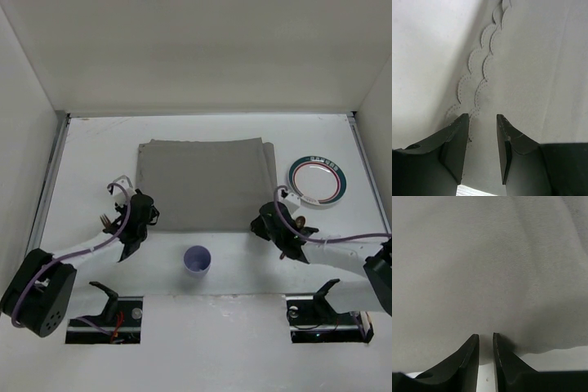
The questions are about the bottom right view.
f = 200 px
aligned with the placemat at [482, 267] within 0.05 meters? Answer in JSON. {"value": true}
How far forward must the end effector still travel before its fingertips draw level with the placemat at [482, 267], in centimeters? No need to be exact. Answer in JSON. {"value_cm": 4}
